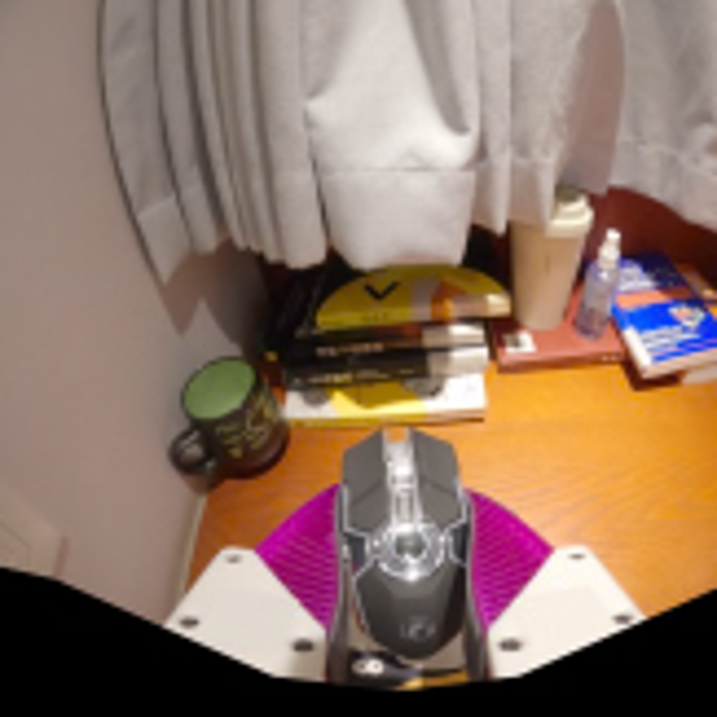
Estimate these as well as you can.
Between the spot at column 675, row 455 and the spot at column 327, row 112, the one that comes first in depth is the spot at column 327, row 112.
The distance of the spot at column 376, row 204 from the spot at column 675, row 455 is about 38cm.
The camera sees the spot at column 318, row 116 at a depth of 22cm.
The distance between the lens and the spot at column 376, row 204 is 24cm.
In terms of distance to the camera, between the spot at column 173, row 186 and the spot at column 340, row 332 the larger belongs to the spot at column 340, row 332.
In camera coordinates, the spot at column 609, row 169 has a depth of 33cm.
In the real scene, the spot at column 609, row 169 and the spot at column 340, row 332 are separated by 36cm, point to point.
